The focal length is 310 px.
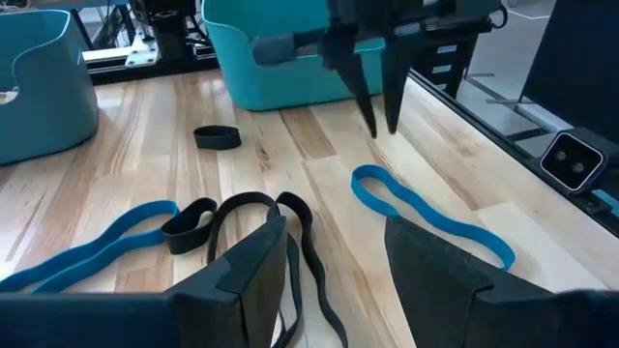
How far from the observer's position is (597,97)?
5.550 feet

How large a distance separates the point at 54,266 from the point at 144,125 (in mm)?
224

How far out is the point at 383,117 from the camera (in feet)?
1.365

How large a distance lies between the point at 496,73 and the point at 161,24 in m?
2.715

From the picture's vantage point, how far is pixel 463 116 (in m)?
0.415

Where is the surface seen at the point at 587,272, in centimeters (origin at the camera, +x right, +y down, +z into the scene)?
(21.2, 7.3, 23.8)

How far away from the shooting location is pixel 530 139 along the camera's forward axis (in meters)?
1.828

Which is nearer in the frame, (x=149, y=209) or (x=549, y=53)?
(x=149, y=209)

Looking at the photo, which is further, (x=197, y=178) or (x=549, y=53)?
(x=549, y=53)

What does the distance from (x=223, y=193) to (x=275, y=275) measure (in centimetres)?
24.3

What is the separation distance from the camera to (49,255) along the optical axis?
0.262m

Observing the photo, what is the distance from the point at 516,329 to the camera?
0.049 metres

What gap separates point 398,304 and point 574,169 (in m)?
0.213

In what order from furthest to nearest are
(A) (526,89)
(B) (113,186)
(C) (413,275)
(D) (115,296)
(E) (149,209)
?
1. (A) (526,89)
2. (B) (113,186)
3. (E) (149,209)
4. (C) (413,275)
5. (D) (115,296)

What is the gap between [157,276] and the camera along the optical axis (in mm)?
244

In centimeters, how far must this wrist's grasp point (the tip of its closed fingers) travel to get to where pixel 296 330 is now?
13.3

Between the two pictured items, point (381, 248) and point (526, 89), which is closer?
point (381, 248)

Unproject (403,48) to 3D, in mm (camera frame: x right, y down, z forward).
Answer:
(70, -97, 236)

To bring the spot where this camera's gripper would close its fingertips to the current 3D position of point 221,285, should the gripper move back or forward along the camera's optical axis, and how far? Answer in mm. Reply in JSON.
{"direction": "back", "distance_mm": 50}

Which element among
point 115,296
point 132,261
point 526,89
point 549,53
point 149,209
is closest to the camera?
point 115,296

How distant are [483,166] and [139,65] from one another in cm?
53.9

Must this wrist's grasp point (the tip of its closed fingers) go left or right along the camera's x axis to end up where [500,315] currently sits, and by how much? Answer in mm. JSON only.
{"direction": "right", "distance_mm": 22}

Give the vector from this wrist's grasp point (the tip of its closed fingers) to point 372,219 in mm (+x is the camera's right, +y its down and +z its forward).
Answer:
(45, 20, 173)

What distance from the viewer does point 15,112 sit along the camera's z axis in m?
0.320

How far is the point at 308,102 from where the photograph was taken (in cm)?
44.0

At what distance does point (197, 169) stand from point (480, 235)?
284 millimetres

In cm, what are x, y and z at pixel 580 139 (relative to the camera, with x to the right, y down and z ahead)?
(24.2, -3.3, 27.9)
